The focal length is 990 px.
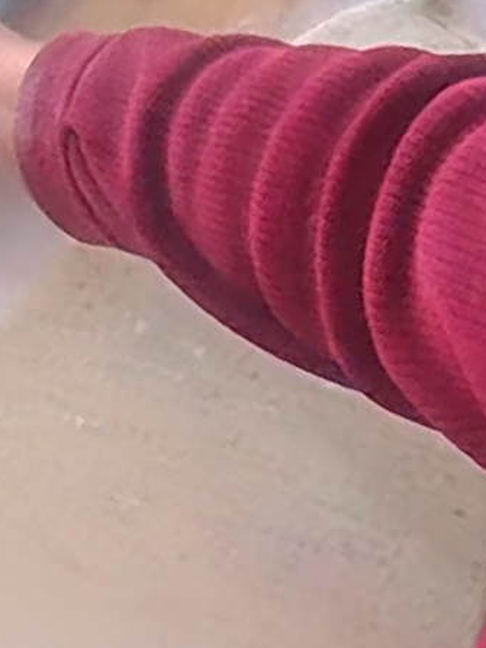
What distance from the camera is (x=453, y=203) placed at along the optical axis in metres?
0.291

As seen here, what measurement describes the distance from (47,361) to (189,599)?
0.149 meters

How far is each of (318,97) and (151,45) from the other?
10.3 centimetres

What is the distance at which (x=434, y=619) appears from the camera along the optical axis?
544 millimetres

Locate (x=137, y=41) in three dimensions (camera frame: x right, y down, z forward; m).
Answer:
(-0.048, -0.128, 0.435)

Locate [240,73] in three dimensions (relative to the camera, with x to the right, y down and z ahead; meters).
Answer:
(-0.001, -0.100, 0.386)

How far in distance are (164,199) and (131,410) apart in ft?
0.593

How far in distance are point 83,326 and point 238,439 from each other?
11.0 cm

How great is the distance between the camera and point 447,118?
1.023 ft

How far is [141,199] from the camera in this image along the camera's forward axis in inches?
16.18

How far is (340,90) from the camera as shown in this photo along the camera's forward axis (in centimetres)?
35.9

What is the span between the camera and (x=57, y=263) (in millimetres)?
581

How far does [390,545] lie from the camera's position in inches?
21.84

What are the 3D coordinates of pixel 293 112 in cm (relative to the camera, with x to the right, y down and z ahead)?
(1.9, -7.9, 36.3)

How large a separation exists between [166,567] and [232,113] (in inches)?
10.15

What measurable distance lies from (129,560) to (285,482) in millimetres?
94

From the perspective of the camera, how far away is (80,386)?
0.562 meters

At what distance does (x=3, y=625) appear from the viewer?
20.06 inches
